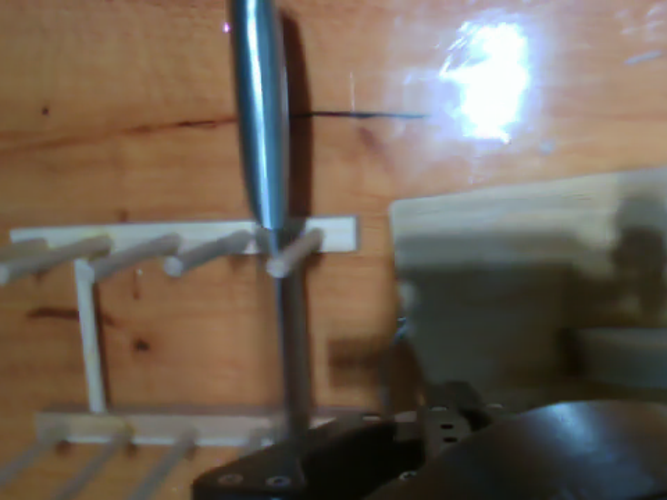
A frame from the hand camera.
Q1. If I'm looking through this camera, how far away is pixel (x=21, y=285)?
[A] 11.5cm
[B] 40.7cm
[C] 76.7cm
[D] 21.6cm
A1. [B] 40.7cm

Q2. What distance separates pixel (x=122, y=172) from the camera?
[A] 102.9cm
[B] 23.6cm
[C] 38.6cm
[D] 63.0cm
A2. [C] 38.6cm

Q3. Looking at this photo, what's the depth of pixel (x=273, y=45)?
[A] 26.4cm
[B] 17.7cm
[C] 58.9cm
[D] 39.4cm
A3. [A] 26.4cm

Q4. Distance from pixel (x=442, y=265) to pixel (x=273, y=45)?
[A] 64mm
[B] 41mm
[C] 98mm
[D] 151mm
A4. [D] 151mm

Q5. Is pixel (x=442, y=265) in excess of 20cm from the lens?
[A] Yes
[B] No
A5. [A] Yes

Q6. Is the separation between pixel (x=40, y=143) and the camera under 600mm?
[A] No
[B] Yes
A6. [B] Yes

